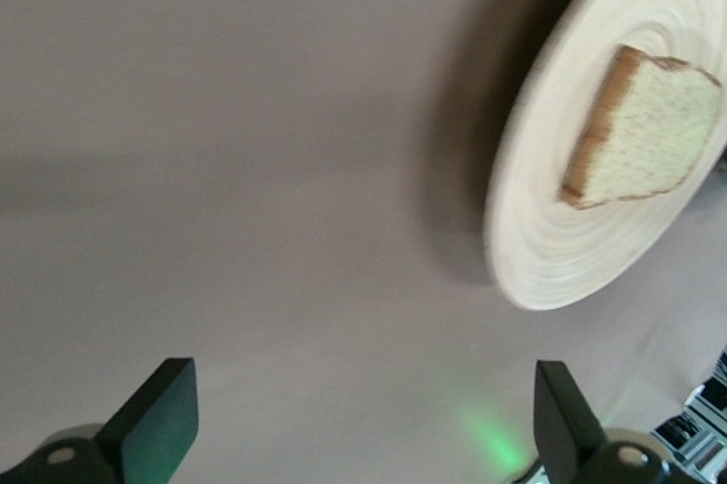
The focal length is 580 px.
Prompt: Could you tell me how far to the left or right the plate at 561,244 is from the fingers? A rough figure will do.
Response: Roughly 0.12m right for the plate at 561,244.

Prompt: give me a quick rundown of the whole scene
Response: A pale round plate with a piece of crusted bread sits at the upper right of a plain greyish surface. Two dark gripper fingers come in from the bottom, with a green glow on the surface near the right one. Some blurry background clutter shows in the lower right corner.

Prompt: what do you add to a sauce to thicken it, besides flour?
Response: Cornstarch slurry

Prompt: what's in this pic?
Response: A slice of bread on a pale round plate, seen from a wrist camera with two dark gripper jaws at the bottom edge.

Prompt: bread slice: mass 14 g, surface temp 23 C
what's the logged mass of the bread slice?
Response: The bread slice's logged mass is 14 g.

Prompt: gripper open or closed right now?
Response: Open, jaws spread apart

